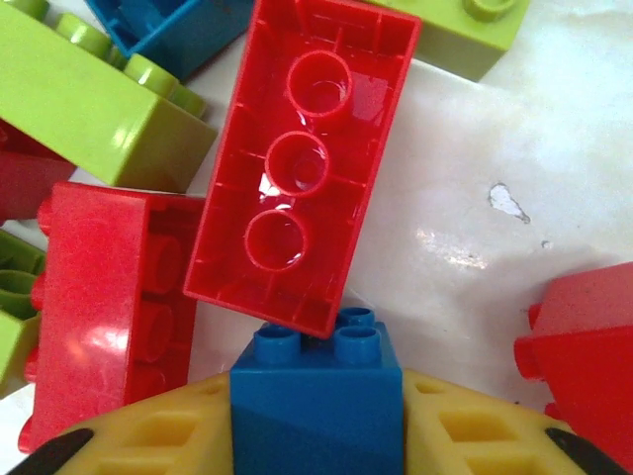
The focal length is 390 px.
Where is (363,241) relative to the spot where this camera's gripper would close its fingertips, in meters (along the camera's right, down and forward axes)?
(0.011, -0.035, 0.006)

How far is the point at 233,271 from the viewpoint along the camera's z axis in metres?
0.088

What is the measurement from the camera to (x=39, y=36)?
0.233ft

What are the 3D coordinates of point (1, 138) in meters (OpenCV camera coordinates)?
(-0.068, -0.022, 0.083)

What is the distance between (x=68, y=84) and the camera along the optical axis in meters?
0.071

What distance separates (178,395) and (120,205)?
39mm

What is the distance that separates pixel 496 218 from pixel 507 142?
0.018 m

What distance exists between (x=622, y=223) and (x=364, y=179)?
2.54 inches

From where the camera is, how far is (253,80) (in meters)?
0.079

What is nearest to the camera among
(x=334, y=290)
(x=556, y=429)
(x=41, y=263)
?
(x=556, y=429)

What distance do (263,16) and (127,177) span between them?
0.042 metres

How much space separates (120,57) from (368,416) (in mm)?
88

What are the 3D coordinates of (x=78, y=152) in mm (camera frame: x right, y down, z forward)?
(-45, -17, 73)

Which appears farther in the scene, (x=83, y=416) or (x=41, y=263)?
(x=41, y=263)

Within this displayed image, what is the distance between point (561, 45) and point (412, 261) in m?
0.062

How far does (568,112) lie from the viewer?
0.302ft

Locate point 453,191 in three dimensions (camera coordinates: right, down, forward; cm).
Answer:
(3.4, -1.2, 9.6)

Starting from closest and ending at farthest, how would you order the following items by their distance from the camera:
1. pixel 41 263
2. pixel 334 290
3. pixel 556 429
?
pixel 556 429
pixel 334 290
pixel 41 263

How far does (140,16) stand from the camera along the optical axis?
0.084m

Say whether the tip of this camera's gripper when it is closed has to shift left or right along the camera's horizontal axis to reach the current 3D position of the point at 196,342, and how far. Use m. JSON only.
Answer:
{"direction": "left", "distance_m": 0.033}

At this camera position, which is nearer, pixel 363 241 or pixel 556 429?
pixel 556 429

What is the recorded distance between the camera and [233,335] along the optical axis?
0.104m

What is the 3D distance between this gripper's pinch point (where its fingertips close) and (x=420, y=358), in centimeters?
2.7

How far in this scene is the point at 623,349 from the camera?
0.063m

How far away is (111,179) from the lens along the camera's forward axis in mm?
73
